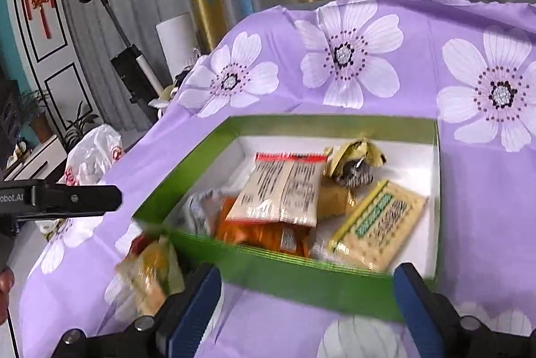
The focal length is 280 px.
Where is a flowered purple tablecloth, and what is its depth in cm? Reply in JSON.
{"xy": [513, 215], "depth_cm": 23.3}
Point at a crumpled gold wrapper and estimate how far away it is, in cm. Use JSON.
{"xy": [354, 161], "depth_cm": 27.2}
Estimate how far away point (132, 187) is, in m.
0.391
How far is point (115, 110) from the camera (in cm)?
172.5
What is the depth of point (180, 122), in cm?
53.7
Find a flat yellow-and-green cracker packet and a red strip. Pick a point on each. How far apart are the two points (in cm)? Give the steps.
Flat yellow-and-green cracker packet: at (377, 224), depth ≈ 24.2 cm
Red strip: at (290, 158), depth ≈ 25.9 cm
Offset across the image ≈ 9.9 cm
Depth offset = 25.9 − 24.2 = 1.7 cm
Distance = √(offset across the image² + depth offset²) = √(9.9² + 1.7²) = 10.0 cm
